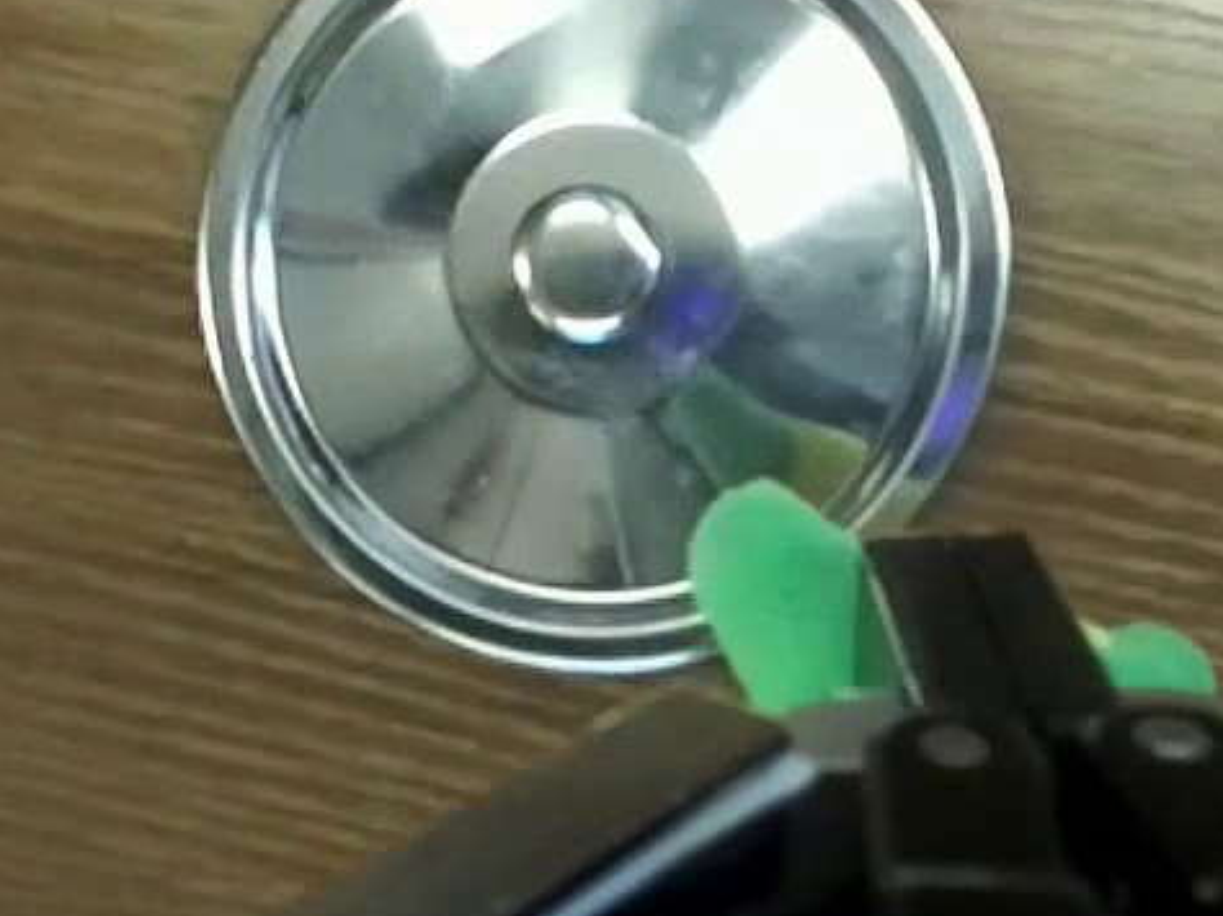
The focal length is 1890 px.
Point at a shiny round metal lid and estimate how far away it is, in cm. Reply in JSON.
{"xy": [605, 243], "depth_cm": 23.0}
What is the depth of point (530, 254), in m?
0.231
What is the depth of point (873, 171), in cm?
22.7
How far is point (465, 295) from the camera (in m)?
0.232
